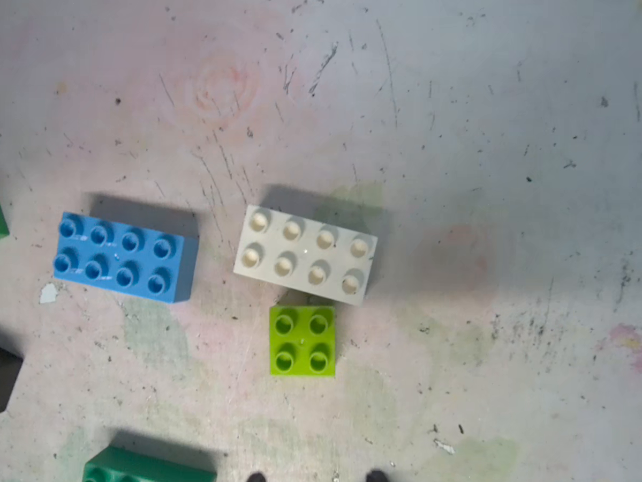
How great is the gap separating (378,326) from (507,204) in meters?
0.087

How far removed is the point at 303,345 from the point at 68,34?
0.208 metres

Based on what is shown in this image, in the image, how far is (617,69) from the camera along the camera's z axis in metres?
0.194

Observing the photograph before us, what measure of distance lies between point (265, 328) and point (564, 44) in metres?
0.203

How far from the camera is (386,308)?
190 mm

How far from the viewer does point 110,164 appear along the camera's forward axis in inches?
7.99

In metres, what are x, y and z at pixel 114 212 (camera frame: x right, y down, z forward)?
(-0.116, -0.014, 0.201)

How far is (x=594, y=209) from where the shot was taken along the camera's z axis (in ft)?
0.619

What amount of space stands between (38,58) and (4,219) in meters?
0.088

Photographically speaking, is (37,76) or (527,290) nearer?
(527,290)

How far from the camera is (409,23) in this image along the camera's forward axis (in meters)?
0.201

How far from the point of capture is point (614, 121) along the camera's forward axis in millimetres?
192

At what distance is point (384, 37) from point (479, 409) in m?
0.186

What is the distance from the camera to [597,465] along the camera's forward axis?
0.178 m

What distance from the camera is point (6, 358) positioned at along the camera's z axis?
0.624ft

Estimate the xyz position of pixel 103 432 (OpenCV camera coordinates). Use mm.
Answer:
(-123, 101, 191)

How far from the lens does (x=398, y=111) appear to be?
197 millimetres

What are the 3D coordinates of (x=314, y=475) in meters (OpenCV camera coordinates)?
(-0.003, 0.118, 0.184)

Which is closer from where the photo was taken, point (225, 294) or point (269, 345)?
point (269, 345)

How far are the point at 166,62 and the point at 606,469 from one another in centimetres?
30.4
